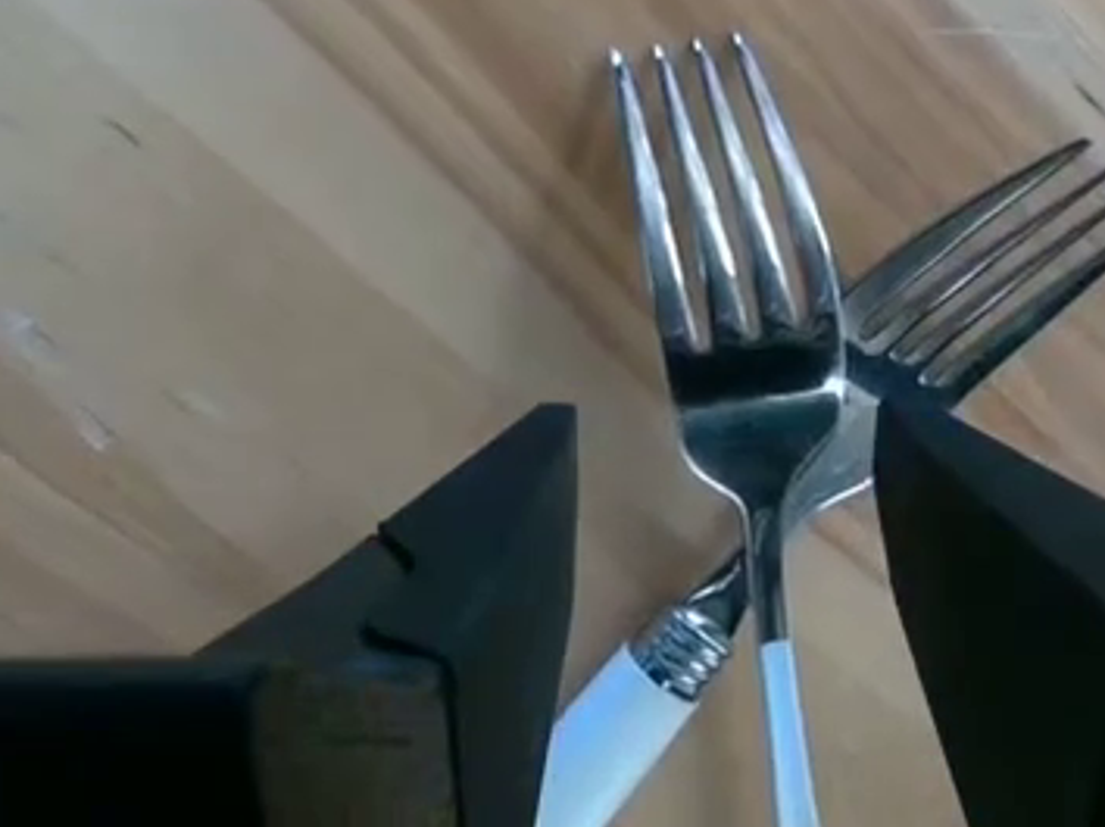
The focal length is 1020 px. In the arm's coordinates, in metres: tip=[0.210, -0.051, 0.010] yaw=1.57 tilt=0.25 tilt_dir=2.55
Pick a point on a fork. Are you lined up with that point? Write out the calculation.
Fork: at (756, 372)
Spot straight below the gripper: (702, 398)
Gap right in the image ≈ 0.007 m
Gap up in the image ≈ 0.003 m
Image right, in the arm's axes = (cos(yaw), sin(yaw)) = (cos(1.57), sin(1.57)) = (0.001, 1.000)
Image up, in the arm's axes = (-sin(yaw), cos(yaw)) = (-1.000, 0.001)
Move = gap right × image right + gap up × image up = 0.007 × (0.001, 1.000) + 0.003 × (-1.000, 0.001) = (-0.003, 0.007) m
New position = tip + move = (0.210, -0.051) + (-0.003, 0.007) = (0.207, -0.044) m
Length of the move = √((-0.003)² + 0.007²) = 0.008 m
Lined up (within 0.02 m)? 0.008 < 0.02, so yes
